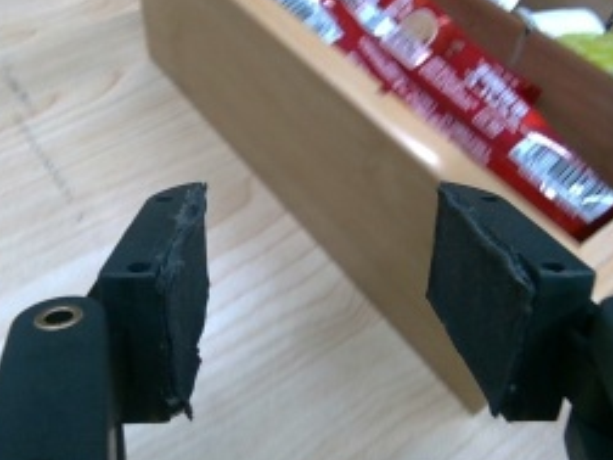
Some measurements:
From the lens, the point at (37, 144) is about twenty-three centimetres away.
In this image, the depth of the point at (242, 93) is roughly twenty-one centimetres.
The camera's distance to the point at (244, 32) comes out to eighteen centimetres.
